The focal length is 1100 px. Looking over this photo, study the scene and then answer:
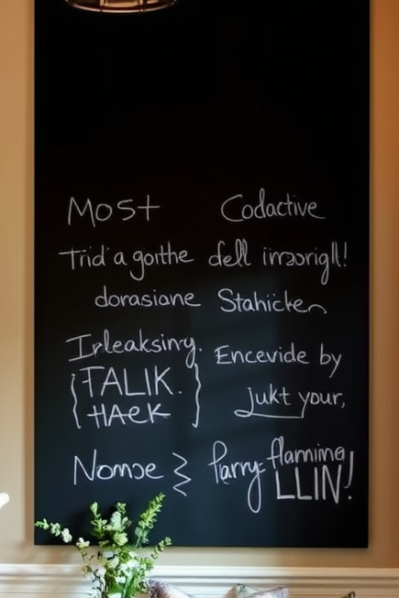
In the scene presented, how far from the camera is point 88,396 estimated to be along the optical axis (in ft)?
11.6

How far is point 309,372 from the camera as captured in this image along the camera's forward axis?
354 cm

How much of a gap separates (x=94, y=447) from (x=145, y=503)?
25 centimetres

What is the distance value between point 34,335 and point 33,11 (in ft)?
3.47

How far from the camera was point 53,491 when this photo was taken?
3.52 meters

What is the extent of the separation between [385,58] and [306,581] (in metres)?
1.69

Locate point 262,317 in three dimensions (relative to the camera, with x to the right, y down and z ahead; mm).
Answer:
(201, 61, 3548)

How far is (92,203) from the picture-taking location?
359 centimetres

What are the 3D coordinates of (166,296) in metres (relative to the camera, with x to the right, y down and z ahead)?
(-0.11, -0.01, 3.56)

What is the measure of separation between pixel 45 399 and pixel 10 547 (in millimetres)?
501

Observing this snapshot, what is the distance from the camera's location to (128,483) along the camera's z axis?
3.52m

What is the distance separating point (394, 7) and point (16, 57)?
1.22 meters

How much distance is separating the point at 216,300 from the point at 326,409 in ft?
1.64

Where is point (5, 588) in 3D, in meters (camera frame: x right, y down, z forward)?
(-0.64, 0.95, 3.50)

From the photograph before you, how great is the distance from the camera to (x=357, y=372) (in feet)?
11.6

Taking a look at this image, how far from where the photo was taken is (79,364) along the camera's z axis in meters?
3.55

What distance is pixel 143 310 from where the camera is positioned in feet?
11.7

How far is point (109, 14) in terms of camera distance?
356cm
